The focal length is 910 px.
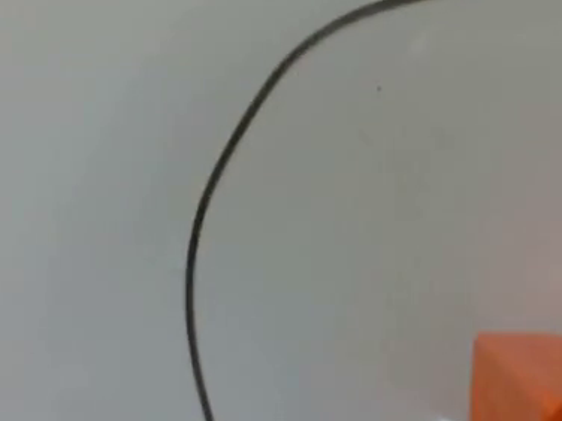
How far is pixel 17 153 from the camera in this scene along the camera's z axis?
0.515 feet

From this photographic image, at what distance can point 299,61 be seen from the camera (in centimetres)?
14.6

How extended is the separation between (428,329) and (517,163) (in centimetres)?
3.0

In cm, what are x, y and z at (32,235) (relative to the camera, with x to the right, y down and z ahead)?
(-4.2, 0.4, 15.8)

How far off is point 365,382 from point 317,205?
0.101 ft

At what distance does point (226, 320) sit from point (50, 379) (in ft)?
0.112

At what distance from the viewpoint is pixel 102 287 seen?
15.7cm

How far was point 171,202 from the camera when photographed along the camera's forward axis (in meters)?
0.153

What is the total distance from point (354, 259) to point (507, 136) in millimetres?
31

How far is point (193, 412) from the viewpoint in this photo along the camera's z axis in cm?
15.6

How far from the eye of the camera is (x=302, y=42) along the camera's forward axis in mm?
146

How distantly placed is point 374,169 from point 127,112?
0.041m

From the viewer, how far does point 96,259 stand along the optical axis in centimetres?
15.6

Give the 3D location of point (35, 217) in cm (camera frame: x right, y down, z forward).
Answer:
(-4.1, 0.1, 15.8)

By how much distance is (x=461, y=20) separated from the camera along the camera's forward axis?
141mm

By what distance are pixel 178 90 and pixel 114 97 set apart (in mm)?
11

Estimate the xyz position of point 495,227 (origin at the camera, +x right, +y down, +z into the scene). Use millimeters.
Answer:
(34, 3, 143)

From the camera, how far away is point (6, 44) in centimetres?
15.5
